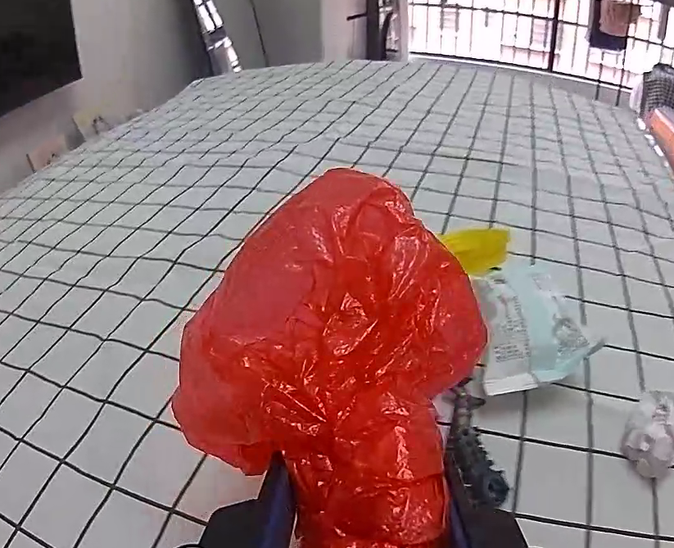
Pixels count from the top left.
range to the surface at 118,395:
27.9 cm.
range to the surface at 375,486:
9.6 cm.
range to the surface at 147,76:
185.5 cm.
range to the surface at 606,122:
74.2 cm.
